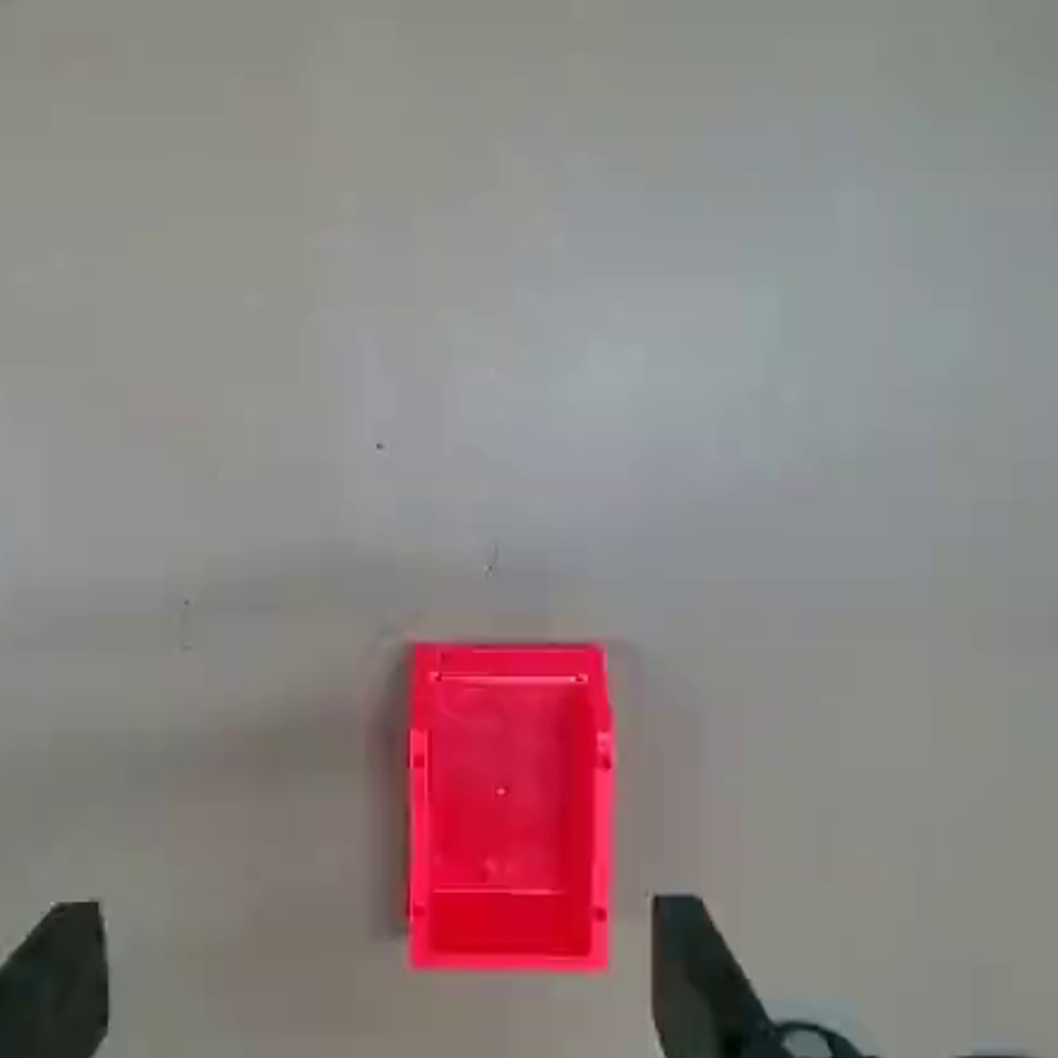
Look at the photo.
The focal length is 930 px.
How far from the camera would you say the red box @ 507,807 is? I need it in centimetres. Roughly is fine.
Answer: Roughly 58 centimetres.
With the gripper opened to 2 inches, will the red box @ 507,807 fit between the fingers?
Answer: no
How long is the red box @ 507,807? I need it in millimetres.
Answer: 188 millimetres, roughly.
